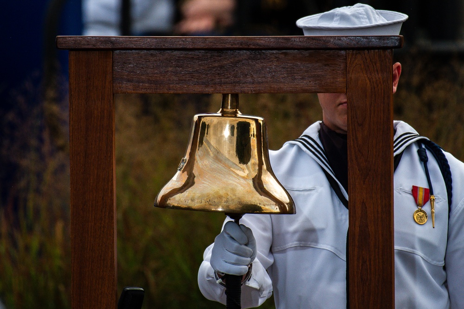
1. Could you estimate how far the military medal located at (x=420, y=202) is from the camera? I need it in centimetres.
199.4
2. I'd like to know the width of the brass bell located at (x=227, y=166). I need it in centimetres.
22.9
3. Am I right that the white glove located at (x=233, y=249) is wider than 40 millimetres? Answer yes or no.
Yes.
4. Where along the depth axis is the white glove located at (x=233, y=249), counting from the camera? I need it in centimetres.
169.0
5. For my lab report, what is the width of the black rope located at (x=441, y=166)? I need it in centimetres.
2.3
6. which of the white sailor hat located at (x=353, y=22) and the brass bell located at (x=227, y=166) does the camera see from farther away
white sailor hat
